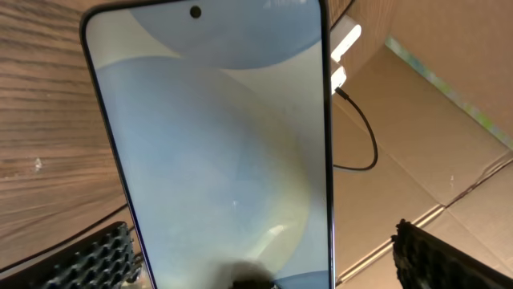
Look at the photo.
The hand-frame displacement from the fingertips to the phone is 1 centimeter left, 6 centimeters up and 0 centimeters forward.
